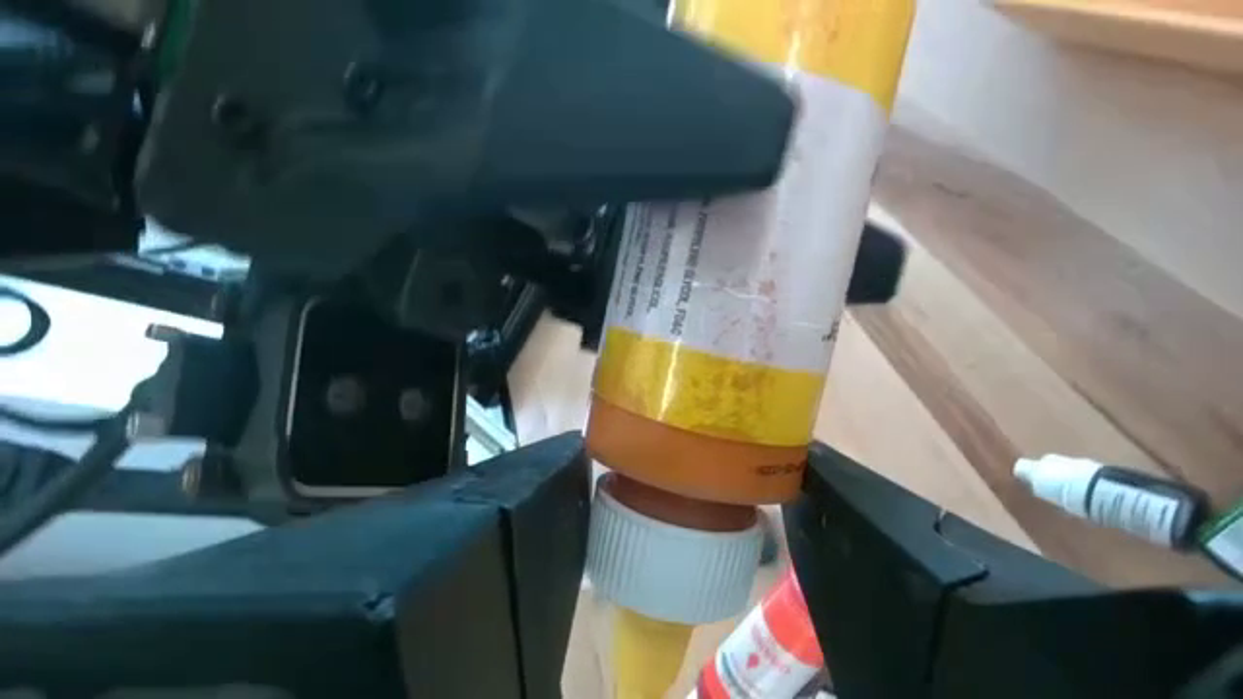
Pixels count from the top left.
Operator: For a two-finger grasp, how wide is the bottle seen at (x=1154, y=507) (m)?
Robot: 0.017 metres
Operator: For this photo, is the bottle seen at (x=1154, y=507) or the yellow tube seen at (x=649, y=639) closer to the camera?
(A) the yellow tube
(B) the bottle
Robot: A
